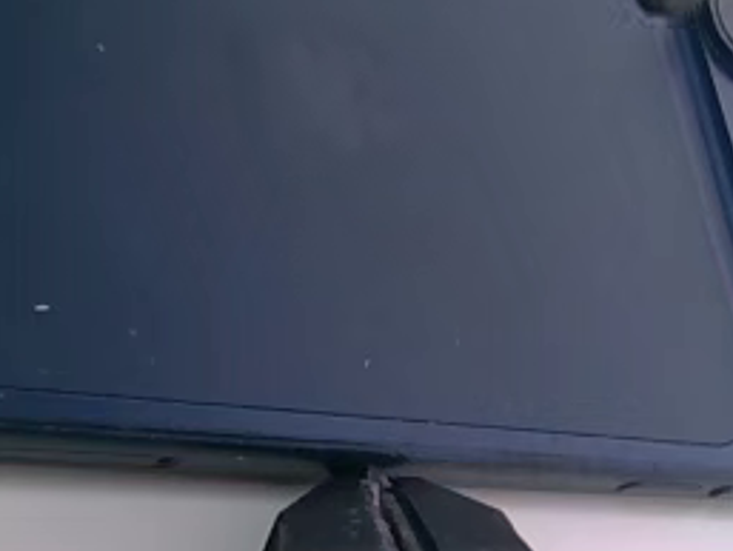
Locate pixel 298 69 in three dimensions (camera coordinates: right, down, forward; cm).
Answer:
(-0.7, -2.0, 11.6)

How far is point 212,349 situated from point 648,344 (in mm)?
56

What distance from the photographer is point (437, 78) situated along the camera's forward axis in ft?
0.417

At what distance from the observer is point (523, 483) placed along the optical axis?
112 millimetres

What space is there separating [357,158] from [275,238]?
0.015m

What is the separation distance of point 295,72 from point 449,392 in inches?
1.40

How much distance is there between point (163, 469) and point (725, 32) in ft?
0.365

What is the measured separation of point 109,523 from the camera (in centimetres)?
9.4

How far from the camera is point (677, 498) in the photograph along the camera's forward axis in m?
0.131

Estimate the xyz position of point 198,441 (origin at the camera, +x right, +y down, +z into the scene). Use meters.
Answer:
(-0.014, 0.014, 0.092)

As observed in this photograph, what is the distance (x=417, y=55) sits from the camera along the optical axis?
12.7 cm

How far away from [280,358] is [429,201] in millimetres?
28

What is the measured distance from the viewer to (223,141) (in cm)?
10.6

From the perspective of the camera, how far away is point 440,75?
127 mm

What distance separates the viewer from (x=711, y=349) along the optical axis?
135 millimetres

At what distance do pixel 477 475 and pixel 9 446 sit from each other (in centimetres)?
4.4

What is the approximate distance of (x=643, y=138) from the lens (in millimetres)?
145

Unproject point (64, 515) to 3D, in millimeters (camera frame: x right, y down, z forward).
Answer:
(-26, 20, 93)
